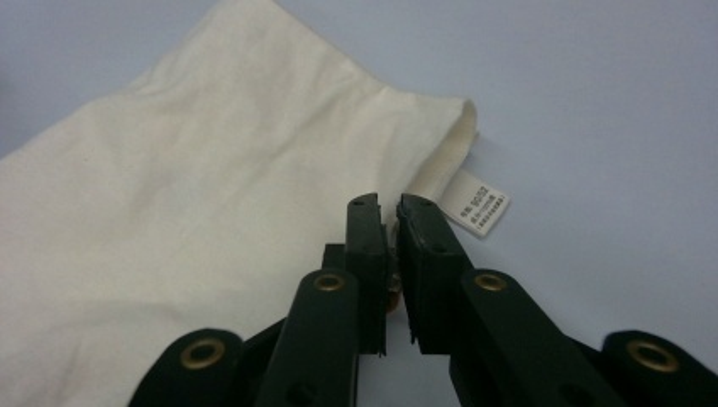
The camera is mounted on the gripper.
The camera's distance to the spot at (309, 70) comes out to 6.2 inches.
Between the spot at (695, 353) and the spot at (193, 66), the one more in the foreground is the spot at (695, 353).
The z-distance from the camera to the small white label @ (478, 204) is 5.2 inches.
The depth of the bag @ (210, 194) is 4.9 inches.
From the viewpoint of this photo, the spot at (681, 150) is 5.5 inches away.
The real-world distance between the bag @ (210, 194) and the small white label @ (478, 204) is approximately 3.7 inches.
